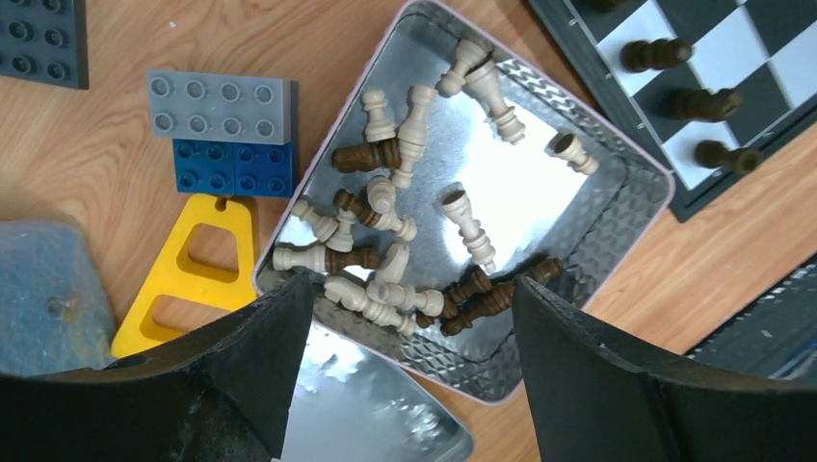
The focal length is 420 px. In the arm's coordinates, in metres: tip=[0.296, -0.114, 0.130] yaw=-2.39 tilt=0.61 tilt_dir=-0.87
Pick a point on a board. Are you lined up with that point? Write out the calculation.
Board: at (750, 36)
Going straight down, the gripper lands at: (405, 211)
Error right in the picture ≈ 0.187 m
Error up in the picture ≈ 0.103 m
Picture right, in the arm's axes = (cos(yaw), sin(yaw)) = (cos(-2.39), sin(-2.39)) = (-0.731, -0.683)
Picture up, in the arm's axes = (-sin(yaw), cos(yaw)) = (0.683, -0.731)
Move = error right * picture right + error up * picture up = 0.187 * (-0.731, -0.683) + 0.103 * (0.683, -0.731) = (-0.066, -0.203) m
Goal = tip + move = (0.296, -0.114) + (-0.066, -0.203) = (0.230, -0.317) m
Length of the move = sqrt((-0.066)^2 + (-0.203)^2) = 0.213 m
Lined up (within 0.02 m)? 0.213 >= 0.02, so no
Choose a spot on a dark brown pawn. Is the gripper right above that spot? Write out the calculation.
Dark brown pawn: at (713, 154)
Going straight down, the gripper lands at: (405, 211)
Error right in the picture ≈ 0.175 m
Error up in the picture ≈ 0.041 m
Picture right, in the arm's axes = (cos(yaw), sin(yaw)) = (cos(-2.39), sin(-2.39)) = (-0.731, -0.683)
Picture up, in the arm's axes = (-sin(yaw), cos(yaw)) = (0.683, -0.731)
Move = error right * picture right + error up * picture up = 0.175 * (-0.731, -0.683) + 0.041 * (0.683, -0.731) = (-0.100, -0.149) m
Goal = tip + move = (0.296, -0.114) + (-0.100, -0.149) = (0.196, -0.263) m
Length of the move = sqrt((-0.100)^2 + (-0.149)^2) = 0.179 m
Lined up (within 0.02 m)? 0.179 >= 0.02, so no
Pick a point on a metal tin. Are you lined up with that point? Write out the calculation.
Metal tin: at (563, 214)
Going straight down, the gripper lands at: (405, 211)
Error right in the picture ≈ 0.103 m
Error up in the picture ≈ -0.001 m
Picture right, in the arm's axes = (cos(yaw), sin(yaw)) = (cos(-2.39), sin(-2.39)) = (-0.731, -0.683)
Picture up, in the arm's axes = (-sin(yaw), cos(yaw)) = (0.683, -0.731)
Move = error right * picture right + error up * picture up = 0.103 * (-0.731, -0.683) + (-0.001) * (0.683, -0.731) = (-0.076, -0.070) m
Goal = tip + move = (0.296, -0.114) + (-0.076, -0.070) = (0.220, -0.184) m
Length of the move = sqrt((-0.076)^2 + (-0.070)^2) = 0.103 m
Lined up (within 0.02 m)? 0.103 >= 0.02, so no
